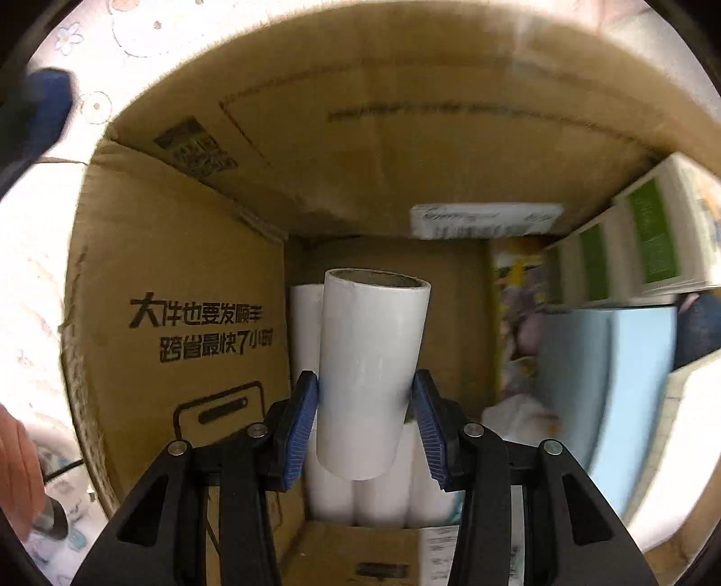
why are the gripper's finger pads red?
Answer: They're blue, not red.
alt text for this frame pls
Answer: A two-finger gripper holds a white tube over an open cardboard box containing more white rolls and small boxes.
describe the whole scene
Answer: The camera looks down into an open brown cardboard box with Chinese text printed on one flap. A black gripper has a white cylinder between its fingers, with similar ones below it. Light blue and white-and-green boxes sit on the right, and part of a hand shows at the left edge.
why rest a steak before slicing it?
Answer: Resting helps the meat hold on to its juices, so less runs out when you cut it.
distance from camera to the white cardboard tube located at (369, 382) (inches)? Number only.
Answer: 3.9
I need to know: is the spot at pixel (175, 406) nearer the camera than the spot at pixel (466, 376) is?
Answer: yes
